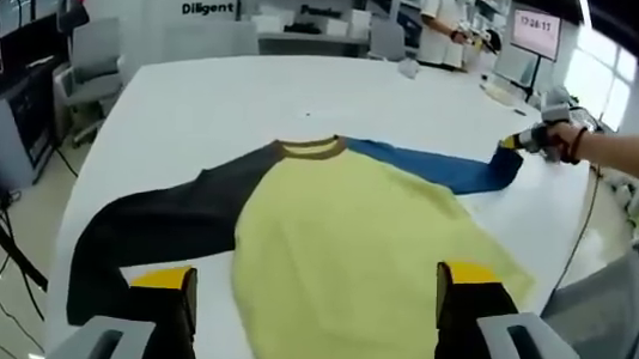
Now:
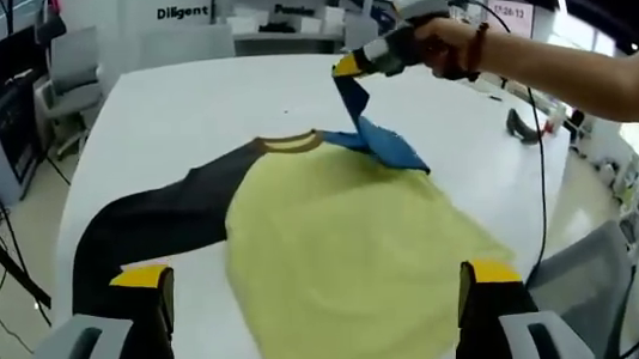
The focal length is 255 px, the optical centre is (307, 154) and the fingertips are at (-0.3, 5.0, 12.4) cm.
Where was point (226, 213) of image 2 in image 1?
[237, 220]
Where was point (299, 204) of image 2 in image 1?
[315, 215]
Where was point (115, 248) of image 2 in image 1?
[116, 248]
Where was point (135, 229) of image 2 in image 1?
[140, 229]
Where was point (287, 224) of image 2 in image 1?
[300, 236]
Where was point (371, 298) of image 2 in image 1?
[382, 323]
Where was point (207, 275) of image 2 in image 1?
[212, 286]
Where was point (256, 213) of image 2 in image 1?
[269, 222]
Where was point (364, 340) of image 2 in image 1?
out of view
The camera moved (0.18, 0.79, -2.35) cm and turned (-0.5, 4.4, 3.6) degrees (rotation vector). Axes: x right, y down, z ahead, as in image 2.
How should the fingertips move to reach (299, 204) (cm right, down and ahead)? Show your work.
In image 1: (315, 215)
Lens distortion: small
Without the rotation = (315, 215) rotated by (0.5, -4.4, -3.6) degrees = (299, 213)
Disparity in y = 213 - 204 = 9 px, too small to triangulate
Depth ≈ 34.8 cm
Right of the camera = (x - centre x) * depth / focal length = (299 - 307) * 34.8 / 255 = -1.1 cm
Down from the camera = (y - centre y) * depth / focal length = (204 - 154) * 34.8 / 255 = 6.8 cm
Offset = (right, down, depth) - fingertips = (-1.1, 6.8, 34.8) - (-0.3, 5.0, 12.4) = (-0.8, 1.8, 22.4) cm
Between the fingers? no
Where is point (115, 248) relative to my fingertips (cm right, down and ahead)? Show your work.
In image 1: (116, 248)
Lens distortion: too large to triangulate
Depth ≈ 22.9 cm
Right of the camera ≈ -23.4 cm
Down from the camera ≈ 11.5 cm
Offset = (right, down, depth) - fingertips = (-23.4, 11.5, 22.9) - (-0.3, 5.0, 12.4) = (-23.1, 6.5, 10.5) cm
Between the fingers? no
